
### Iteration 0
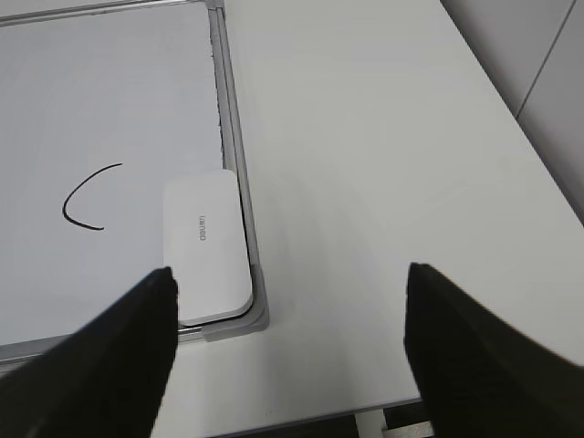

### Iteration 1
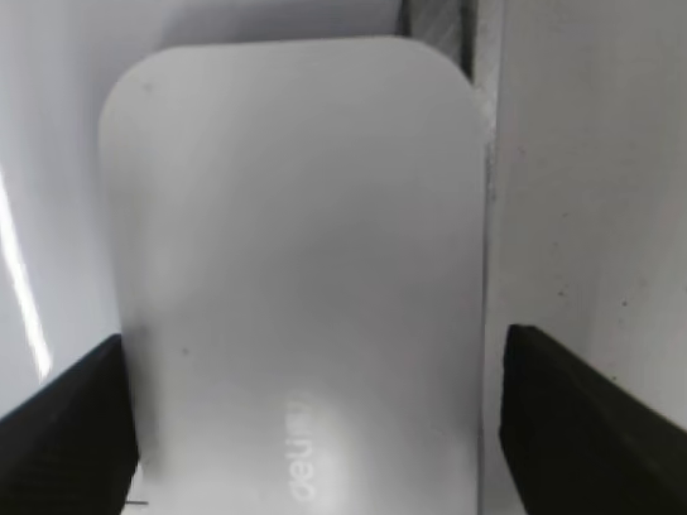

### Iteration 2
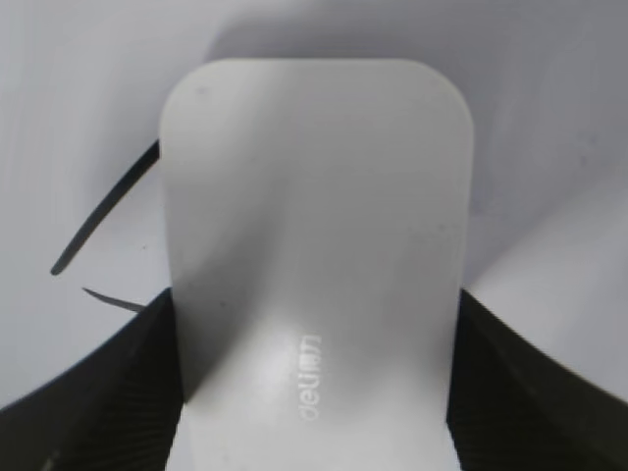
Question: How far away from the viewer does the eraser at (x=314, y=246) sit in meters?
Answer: About 0.098m from the camera.

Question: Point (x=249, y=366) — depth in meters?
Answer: Roughly 0.106m.

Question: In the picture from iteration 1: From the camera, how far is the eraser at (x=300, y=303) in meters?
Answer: It's roughly 0.105m from the lens.

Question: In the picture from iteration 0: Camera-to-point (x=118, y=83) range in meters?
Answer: 0.492m.

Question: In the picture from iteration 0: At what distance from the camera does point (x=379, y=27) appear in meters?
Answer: The depth is 0.548m.

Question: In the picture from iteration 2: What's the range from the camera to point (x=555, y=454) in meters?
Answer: 0.062m.

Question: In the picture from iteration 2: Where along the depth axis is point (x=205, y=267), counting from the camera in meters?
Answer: The depth is 0.100m.

